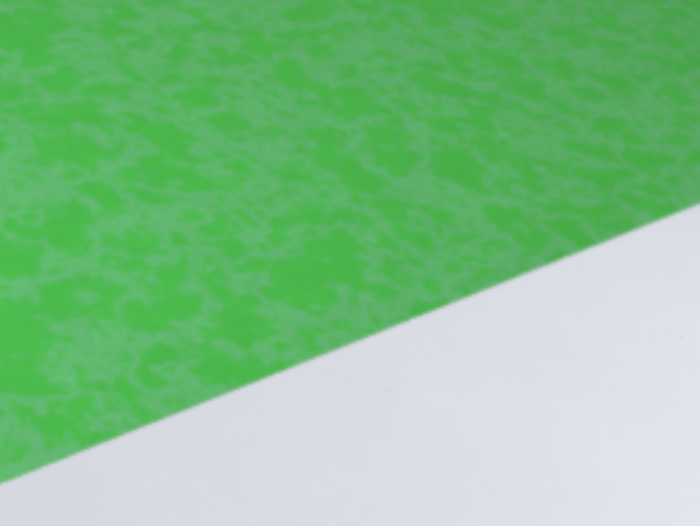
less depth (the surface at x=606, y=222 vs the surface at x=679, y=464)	The surface at x=679, y=464.
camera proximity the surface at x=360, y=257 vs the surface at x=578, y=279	The surface at x=578, y=279.
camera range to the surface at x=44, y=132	6.4 feet.
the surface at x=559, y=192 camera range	7.1 feet.
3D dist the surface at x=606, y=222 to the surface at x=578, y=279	5.1 feet.
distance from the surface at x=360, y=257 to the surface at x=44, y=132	2.0 feet.
